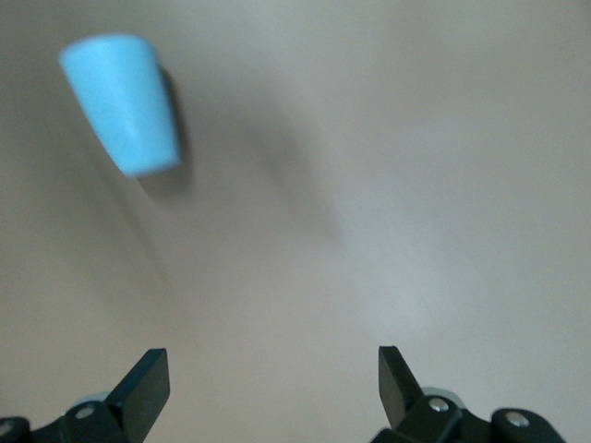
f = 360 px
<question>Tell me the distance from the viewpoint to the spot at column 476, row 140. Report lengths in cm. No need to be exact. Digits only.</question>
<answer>34</answer>
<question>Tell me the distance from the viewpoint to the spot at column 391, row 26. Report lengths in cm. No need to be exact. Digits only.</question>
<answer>33</answer>
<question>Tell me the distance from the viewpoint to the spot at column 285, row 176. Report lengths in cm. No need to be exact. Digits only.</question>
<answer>36</answer>
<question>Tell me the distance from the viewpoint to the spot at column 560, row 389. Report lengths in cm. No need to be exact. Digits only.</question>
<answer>36</answer>
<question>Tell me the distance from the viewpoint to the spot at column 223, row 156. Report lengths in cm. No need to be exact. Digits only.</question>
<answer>36</answer>
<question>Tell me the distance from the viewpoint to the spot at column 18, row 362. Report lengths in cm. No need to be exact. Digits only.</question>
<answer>40</answer>
